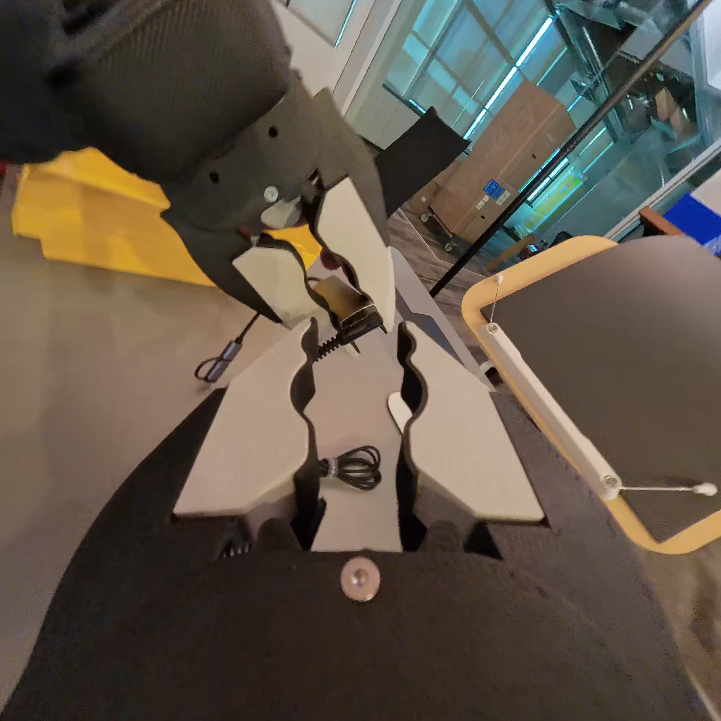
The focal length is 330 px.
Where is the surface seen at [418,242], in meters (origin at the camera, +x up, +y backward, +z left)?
(1.305, -3.564, -0.632)

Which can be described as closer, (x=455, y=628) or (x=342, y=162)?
(x=455, y=628)

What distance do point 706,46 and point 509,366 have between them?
4.176 m

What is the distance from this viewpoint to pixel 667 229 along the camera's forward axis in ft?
4.201

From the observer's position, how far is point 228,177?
0.440 feet

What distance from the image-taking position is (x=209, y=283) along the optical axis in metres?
0.415

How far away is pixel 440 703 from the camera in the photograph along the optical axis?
40 mm

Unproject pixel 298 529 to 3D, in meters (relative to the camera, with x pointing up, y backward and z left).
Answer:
(-0.152, -0.296, 0.056)

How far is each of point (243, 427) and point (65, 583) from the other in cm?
3.9

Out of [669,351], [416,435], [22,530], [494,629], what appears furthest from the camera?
[669,351]

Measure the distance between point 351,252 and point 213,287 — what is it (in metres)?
0.320

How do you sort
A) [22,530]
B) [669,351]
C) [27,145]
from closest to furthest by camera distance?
1. [27,145]
2. [22,530]
3. [669,351]

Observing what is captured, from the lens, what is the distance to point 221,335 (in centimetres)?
38.5

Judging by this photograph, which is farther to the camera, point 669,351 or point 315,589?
point 669,351

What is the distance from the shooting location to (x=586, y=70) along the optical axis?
4.682m

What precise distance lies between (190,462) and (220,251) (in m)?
0.111

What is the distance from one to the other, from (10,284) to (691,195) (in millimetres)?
1961

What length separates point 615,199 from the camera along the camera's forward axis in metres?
4.165

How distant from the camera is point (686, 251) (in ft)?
1.512

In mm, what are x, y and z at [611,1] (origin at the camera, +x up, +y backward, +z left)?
(3996, -3567, -2780)

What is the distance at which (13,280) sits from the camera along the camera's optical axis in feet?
0.950

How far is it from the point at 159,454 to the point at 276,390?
0.103 ft
